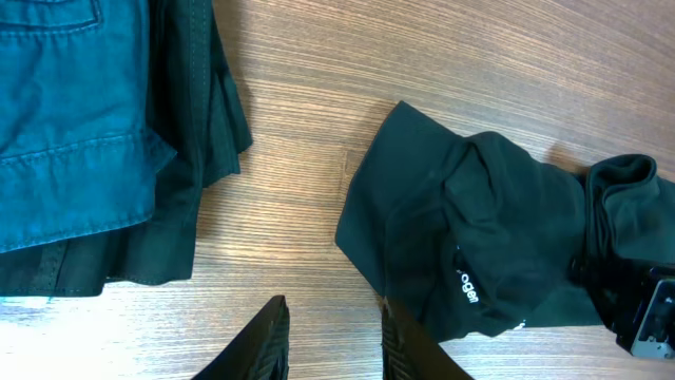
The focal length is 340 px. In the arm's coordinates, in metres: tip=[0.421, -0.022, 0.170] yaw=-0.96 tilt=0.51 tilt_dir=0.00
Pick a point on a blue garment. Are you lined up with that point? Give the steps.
Blue garment: pixel (82, 153)
Where the gripper would land: (266, 222)
Error right in the image ≈ -0.089 m
Error up in the image ≈ 0.047 m
Image right, in the arm's axes = (cos(yaw), sin(yaw)) = (cos(-0.96), sin(-0.96)) = (0.574, -0.819)
Image up, in the arm's axes = (-sin(yaw), cos(yaw)) = (0.819, 0.574)
Move = error right × image right + error up × image up = -0.089 × (0.574, -0.819) + 0.047 × (0.819, 0.574) = (-0.013, 0.100) m
New position = tip + move = (0.421, -0.022) + (-0.013, 0.100) = (0.408, 0.078) m
Distance to move = √((-0.013)² + 0.100²) = 0.101 m
Lined up (within 0.02 m)? 0.101 ≥ 0.02, so no
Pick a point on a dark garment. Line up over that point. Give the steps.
Dark garment: pixel (469, 221)
Where the gripper would land: (266, 222)
Error right in the image ≈ 0.173 m
Error up in the image ≈ -0.001 m
Image right, in the arm's axes = (cos(yaw), sin(yaw)) = (cos(-0.96), sin(-0.96)) = (0.574, -0.819)
Image up, in the arm's axes = (-sin(yaw), cos(yaw)) = (0.819, 0.574)
Move = error right × image right + error up × image up = 0.173 × (0.574, -0.819) + (-0.001) × (0.819, 0.574) = (0.098, -0.142) m
New position = tip + move = (0.421, -0.022) + (0.098, -0.142) = (0.519, -0.164) m
Distance to move = √(0.098² + (-0.142)²) = 0.173 m
Lined up to begin with (within 0.02 m)? 0.173 ≥ 0.02, so no
